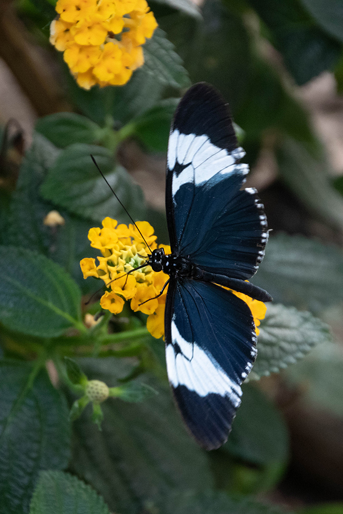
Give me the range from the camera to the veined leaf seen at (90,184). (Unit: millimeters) 177 mm
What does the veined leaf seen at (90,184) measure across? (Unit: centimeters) 1.7 cm
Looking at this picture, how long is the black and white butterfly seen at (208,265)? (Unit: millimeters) 76 mm
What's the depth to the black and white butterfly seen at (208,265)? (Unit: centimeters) 15.9 cm
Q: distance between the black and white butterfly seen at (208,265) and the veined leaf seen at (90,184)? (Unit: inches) 1.5 in
